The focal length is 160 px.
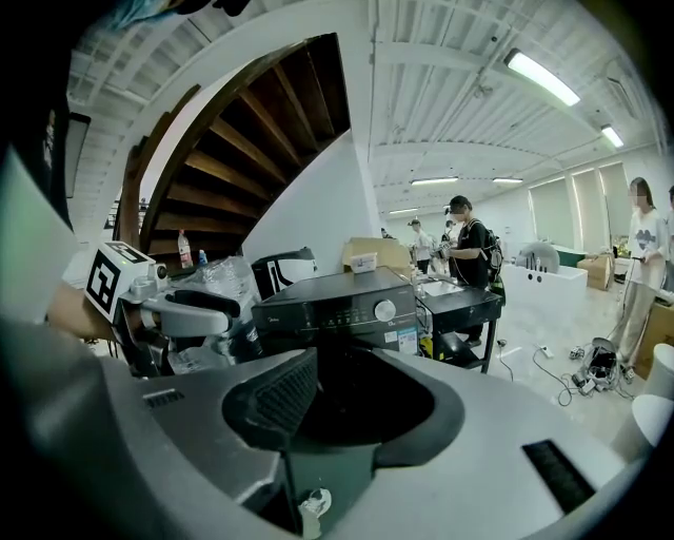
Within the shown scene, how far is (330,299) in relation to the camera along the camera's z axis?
1.617ft

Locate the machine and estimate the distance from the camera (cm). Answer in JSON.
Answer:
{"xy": [337, 307], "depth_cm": 49.0}

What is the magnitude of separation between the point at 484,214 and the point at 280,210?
6666mm

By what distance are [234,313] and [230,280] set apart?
77.7 cm

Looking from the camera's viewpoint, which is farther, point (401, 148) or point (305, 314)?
point (401, 148)

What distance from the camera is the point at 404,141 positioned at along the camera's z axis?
2049 mm

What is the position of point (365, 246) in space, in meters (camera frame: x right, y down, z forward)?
(0.234, -0.231, 1.419)

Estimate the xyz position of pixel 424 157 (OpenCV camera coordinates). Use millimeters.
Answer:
(1654, -2228, 2501)

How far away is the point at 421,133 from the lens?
71.14 inches

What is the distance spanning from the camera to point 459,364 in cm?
92.4

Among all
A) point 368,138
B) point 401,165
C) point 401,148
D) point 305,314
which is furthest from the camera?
point 401,165

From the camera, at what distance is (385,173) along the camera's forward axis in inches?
123.94

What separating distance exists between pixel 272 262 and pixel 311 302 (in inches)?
42.67

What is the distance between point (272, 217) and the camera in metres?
1.869

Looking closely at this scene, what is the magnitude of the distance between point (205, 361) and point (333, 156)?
2274 mm

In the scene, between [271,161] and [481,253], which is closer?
[481,253]

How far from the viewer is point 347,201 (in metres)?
1.805

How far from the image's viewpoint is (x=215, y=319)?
5.62 inches
